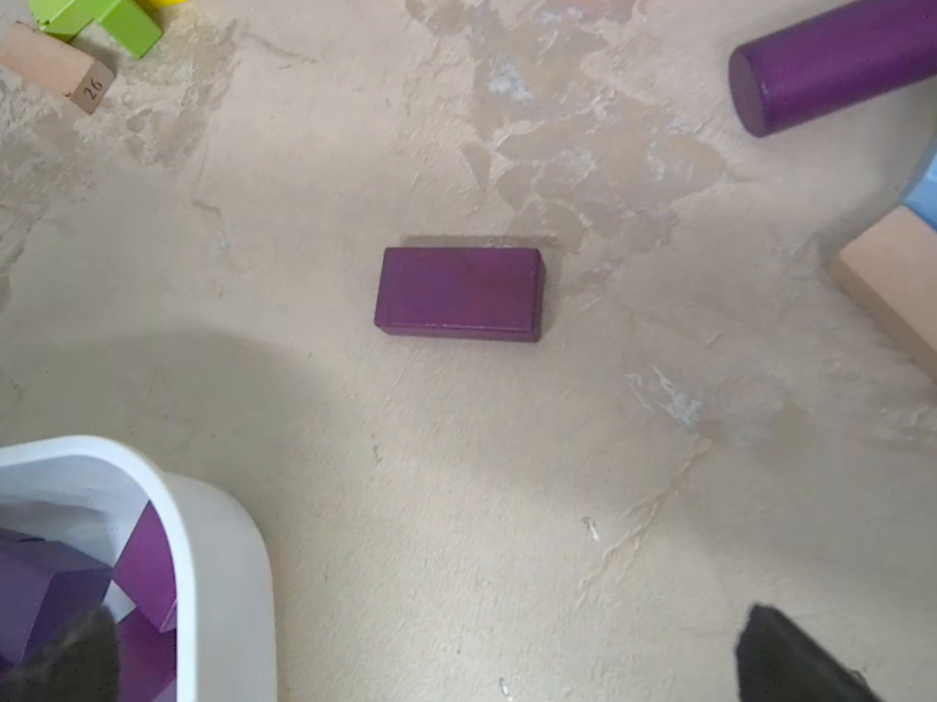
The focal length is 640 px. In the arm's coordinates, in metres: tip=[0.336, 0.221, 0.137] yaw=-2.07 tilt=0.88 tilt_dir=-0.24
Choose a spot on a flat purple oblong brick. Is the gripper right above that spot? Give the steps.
Flat purple oblong brick: pixel (460, 293)
Spot straight below the gripper: (548, 610)
Error right in the picture ≈ -0.022 m
Error up in the picture ≈ 0.097 m
Picture right, in the arm's axes = (cos(yaw), sin(yaw)) = (cos(-2.07), sin(-2.07)) = (-0.479, -0.878)
Picture up, in the arm's axes = (-sin(yaw), cos(yaw)) = (0.878, -0.479)
Move = error right × picture right + error up × picture up = -0.022 × (-0.479, -0.878) + 0.097 × (0.878, -0.479) = (0.096, -0.027) m
New position = tip + move = (0.336, 0.221) + (0.096, -0.027) = (0.432, 0.194) m
Length of the move = √(0.096² + (-0.027)²) = 0.100 m
Lined up (within 0.02 m)? 0.100 ≥ 0.02, so no
